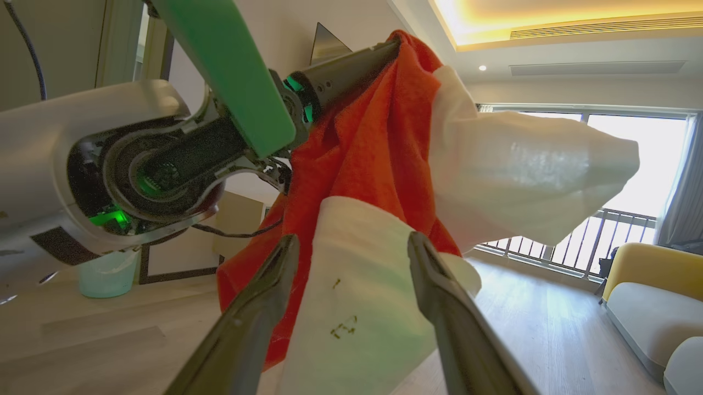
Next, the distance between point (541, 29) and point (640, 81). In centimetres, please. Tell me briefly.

The segment joining point (541, 29) and point (640, 81) has a length of 121 centimetres.

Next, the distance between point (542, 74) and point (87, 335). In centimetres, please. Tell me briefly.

The segment joining point (542, 74) and point (87, 335) has a length of 432 centimetres.

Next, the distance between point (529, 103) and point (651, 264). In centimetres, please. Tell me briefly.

The segment joining point (529, 103) and point (651, 264) has a length of 208 centimetres.

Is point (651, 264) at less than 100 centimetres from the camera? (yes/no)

No

